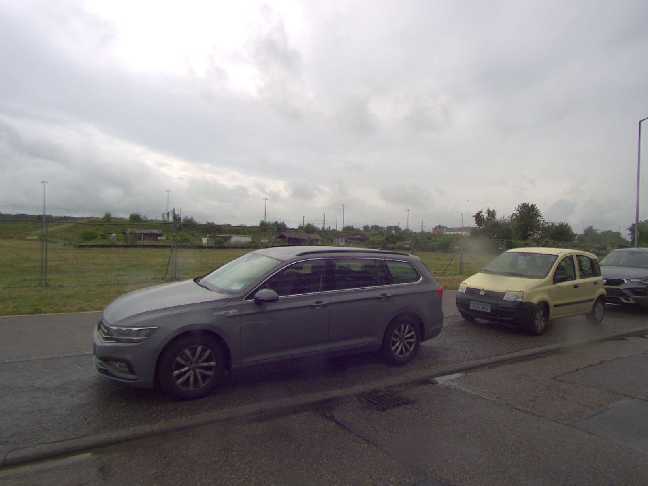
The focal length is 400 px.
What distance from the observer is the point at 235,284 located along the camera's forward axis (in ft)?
14.2

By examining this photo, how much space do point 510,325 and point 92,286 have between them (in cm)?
982

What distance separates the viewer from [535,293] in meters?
7.39

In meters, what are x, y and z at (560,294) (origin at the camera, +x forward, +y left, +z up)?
(7.83, -4.54, -0.95)

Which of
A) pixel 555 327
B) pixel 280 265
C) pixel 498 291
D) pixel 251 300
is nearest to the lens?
pixel 251 300

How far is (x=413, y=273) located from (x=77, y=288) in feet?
26.5

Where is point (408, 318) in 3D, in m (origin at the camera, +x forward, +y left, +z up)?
(5.50, -1.16, -1.00)

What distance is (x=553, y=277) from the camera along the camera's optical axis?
298 inches

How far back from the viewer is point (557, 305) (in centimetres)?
780

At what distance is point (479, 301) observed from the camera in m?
7.53

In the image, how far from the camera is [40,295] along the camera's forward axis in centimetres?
847

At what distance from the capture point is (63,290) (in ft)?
30.1

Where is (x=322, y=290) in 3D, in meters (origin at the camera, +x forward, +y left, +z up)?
(4.78, 0.02, -0.55)

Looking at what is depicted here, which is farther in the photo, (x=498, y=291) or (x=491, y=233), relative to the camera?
(x=491, y=233)

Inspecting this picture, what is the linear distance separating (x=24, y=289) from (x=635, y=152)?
28.0 meters

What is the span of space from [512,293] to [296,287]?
4.60 m

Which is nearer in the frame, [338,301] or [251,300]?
[251,300]

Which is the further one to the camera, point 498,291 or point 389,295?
point 498,291

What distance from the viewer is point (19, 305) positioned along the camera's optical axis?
730 cm

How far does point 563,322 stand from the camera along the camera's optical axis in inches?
334

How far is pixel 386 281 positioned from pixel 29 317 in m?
5.99

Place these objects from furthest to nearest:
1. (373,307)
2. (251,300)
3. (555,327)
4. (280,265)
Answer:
(555,327) > (373,307) > (280,265) > (251,300)

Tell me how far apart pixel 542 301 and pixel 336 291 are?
183 inches
